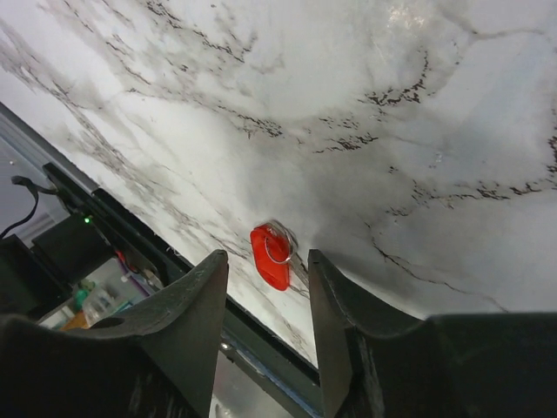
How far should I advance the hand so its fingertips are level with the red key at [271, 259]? 1.0 cm
